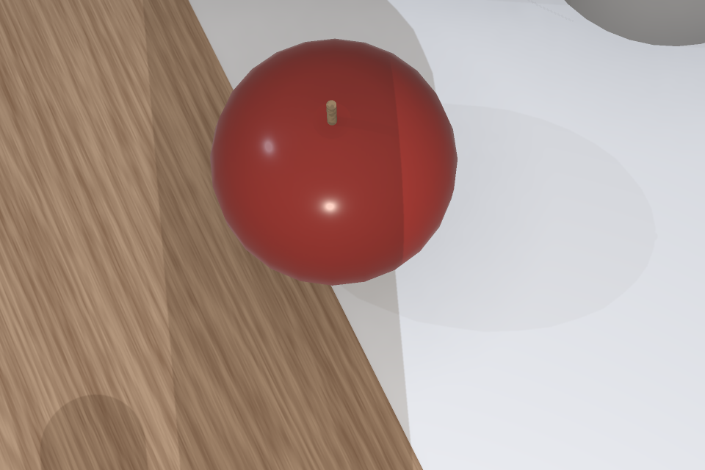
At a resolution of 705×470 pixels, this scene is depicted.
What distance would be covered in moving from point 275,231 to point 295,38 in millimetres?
93

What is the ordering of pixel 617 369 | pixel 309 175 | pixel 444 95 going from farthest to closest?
pixel 444 95
pixel 617 369
pixel 309 175

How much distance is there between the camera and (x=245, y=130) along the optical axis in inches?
11.30

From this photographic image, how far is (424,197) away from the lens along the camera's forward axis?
290mm

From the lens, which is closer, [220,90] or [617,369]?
[617,369]

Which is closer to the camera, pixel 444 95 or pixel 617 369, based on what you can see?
pixel 617 369

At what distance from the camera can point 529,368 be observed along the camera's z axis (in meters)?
0.327

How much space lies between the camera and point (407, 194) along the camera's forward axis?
0.286 metres

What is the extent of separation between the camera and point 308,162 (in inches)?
11.00

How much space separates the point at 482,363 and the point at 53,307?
0.128 m

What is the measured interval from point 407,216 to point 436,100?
3.5 cm

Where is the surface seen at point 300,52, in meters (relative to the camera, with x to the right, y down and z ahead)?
(-0.014, -0.048, 0.295)

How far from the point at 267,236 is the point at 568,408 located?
10.4 centimetres

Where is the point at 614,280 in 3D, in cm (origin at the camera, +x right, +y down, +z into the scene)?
(7.9, 1.4, 33.5)

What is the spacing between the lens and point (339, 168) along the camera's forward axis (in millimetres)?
279

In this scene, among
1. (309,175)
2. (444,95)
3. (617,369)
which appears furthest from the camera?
(444,95)

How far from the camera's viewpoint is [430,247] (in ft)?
1.107

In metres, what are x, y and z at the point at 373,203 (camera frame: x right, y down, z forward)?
(0.005, -0.008, 0.282)

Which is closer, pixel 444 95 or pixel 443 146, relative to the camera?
pixel 443 146

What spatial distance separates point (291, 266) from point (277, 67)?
0.173 ft

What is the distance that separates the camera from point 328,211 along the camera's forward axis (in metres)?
0.281

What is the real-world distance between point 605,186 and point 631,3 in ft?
0.183

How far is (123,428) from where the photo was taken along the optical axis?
0.322 m
